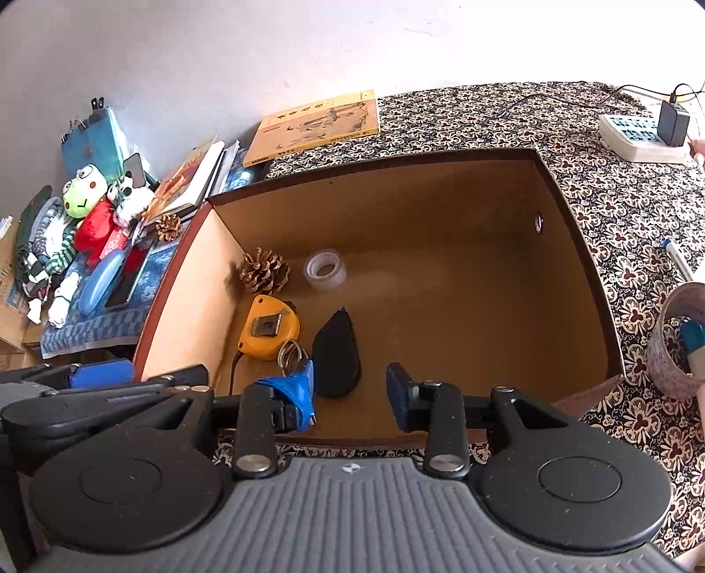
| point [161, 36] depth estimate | 45.6 cm. |
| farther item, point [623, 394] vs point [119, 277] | Point [119, 277]. |
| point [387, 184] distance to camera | 28.3 cm. |
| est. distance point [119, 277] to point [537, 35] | 94.5 cm. |
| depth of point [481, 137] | 43.4 cm. |
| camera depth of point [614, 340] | 12.7 cm. |
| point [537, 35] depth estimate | 43.3 cm. |
